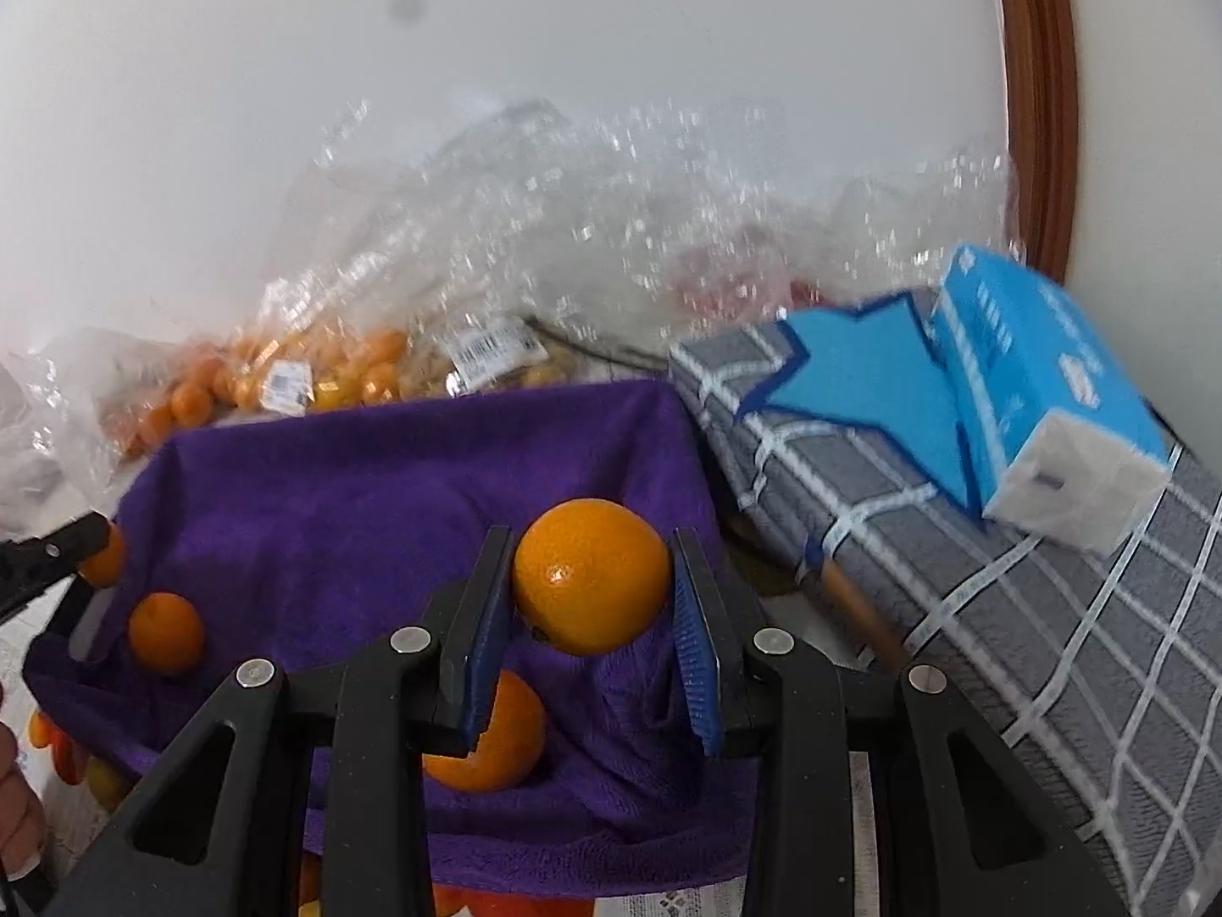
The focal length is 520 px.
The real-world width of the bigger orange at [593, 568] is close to three centimetres.
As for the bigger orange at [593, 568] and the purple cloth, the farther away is the purple cloth.
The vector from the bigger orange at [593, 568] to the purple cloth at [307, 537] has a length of twenty centimetres.
